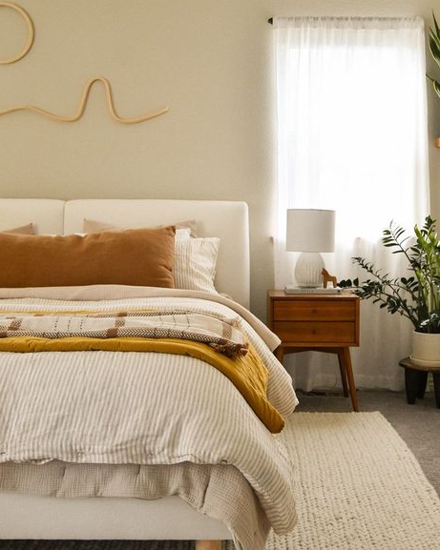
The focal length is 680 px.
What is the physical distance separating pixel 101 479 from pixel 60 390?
252 millimetres

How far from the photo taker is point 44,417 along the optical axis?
67.7 inches

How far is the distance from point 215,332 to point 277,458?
479mm

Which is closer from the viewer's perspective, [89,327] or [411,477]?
[89,327]

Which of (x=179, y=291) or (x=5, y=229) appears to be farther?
(x=5, y=229)

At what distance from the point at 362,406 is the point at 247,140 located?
1.64m

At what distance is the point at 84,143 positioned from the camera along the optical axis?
157 inches

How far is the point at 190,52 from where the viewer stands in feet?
13.0

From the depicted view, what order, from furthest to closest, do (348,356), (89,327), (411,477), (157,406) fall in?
(348,356) > (411,477) > (89,327) > (157,406)

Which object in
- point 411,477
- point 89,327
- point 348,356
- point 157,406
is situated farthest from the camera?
point 348,356

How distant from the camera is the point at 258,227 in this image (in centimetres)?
403

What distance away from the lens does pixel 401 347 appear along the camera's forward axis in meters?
4.02

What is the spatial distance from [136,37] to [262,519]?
9.84ft

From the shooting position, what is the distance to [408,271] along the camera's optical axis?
3976 millimetres

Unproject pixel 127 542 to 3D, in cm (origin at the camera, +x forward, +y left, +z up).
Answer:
(208, 28, -81)

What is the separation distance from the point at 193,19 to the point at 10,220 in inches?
61.4

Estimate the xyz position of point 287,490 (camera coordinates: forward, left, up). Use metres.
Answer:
(1.82, -0.18, -0.57)

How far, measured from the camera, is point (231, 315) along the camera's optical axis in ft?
8.98

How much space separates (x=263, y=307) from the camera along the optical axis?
4.09 meters

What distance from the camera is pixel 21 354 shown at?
73.8 inches

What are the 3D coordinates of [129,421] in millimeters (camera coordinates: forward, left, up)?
(1713, 226, -367)

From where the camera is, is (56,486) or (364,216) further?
(364,216)

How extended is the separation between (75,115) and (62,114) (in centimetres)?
8
